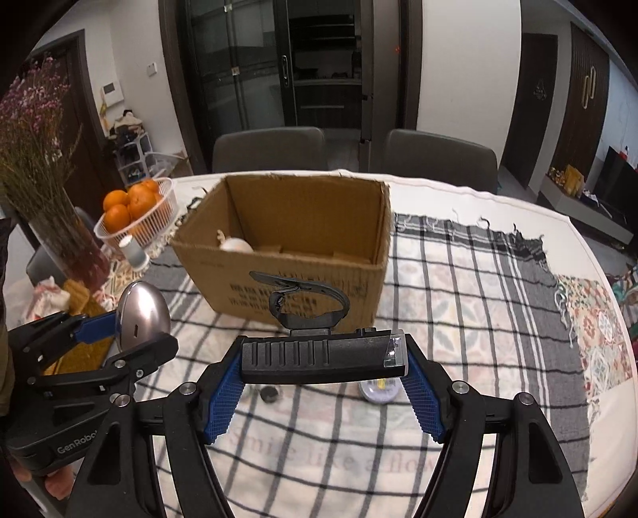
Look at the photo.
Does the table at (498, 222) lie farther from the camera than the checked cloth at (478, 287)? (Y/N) Y.
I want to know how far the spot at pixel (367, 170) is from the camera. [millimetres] Around 1688 millimetres.
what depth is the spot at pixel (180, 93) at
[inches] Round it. Estimated at 45 inches.
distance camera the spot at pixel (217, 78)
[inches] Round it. I'd estimate 44 inches.
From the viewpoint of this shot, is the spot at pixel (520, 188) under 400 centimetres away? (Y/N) Y.
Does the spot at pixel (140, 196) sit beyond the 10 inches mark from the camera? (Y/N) Y.
